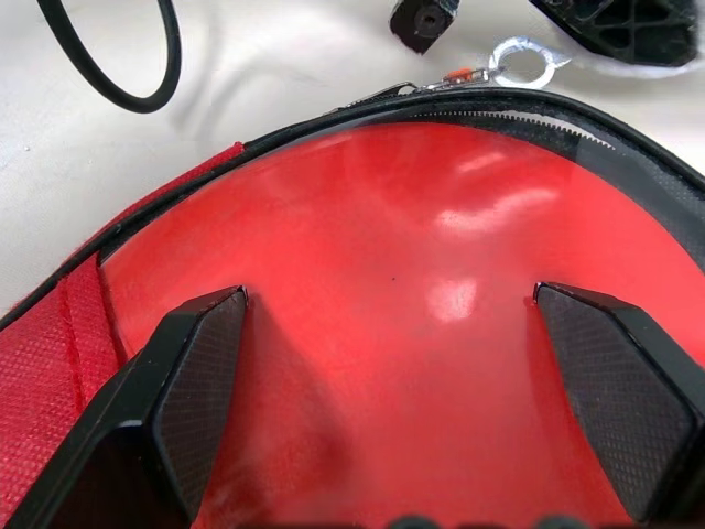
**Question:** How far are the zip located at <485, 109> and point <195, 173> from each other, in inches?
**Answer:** ~3.3 in

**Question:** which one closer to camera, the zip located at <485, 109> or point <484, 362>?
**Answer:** The closer one is point <484, 362>.

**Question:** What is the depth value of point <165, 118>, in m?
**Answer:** 0.167 m from the camera.

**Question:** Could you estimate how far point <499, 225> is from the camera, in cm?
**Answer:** About 11.1 cm.

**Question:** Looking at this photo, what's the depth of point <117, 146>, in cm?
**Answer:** 16.1 cm, roughly.

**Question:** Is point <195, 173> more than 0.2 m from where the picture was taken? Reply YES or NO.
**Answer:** NO

